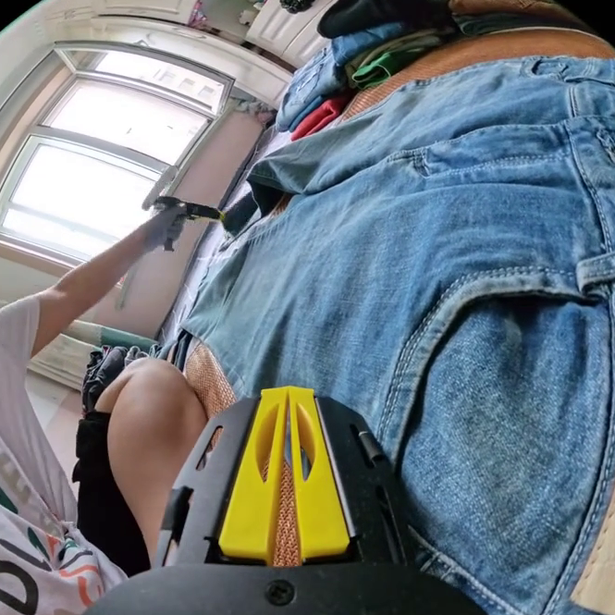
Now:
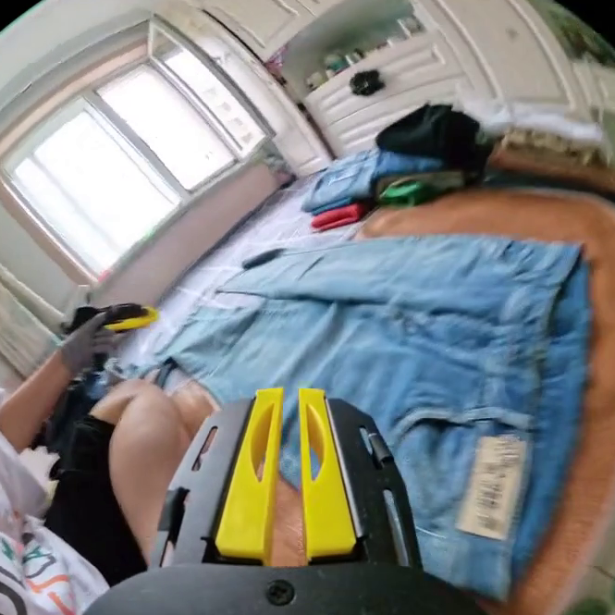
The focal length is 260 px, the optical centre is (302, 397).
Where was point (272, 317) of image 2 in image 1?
[261, 242]
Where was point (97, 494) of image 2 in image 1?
[105, 494]
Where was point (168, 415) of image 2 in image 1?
[168, 389]
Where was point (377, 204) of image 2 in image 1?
[354, 91]
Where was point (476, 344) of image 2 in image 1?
[542, 147]
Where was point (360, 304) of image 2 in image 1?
[357, 172]
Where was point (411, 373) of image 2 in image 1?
[438, 220]
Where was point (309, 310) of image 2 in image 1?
[296, 212]
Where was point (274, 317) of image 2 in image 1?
[263, 241]
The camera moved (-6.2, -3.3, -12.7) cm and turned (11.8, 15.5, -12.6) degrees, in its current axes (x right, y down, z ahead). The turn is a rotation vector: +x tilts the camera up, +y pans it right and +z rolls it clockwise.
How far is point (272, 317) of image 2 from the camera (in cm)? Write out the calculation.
Same point in image 1: (261, 242)
Lens distortion: too large to triangulate
Depth by eye ≈ 55.9 cm
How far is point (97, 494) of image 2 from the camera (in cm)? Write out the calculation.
Same point in image 1: (105, 494)
Lens distortion: too large to triangulate
Depth by eye ≈ 30.2 cm
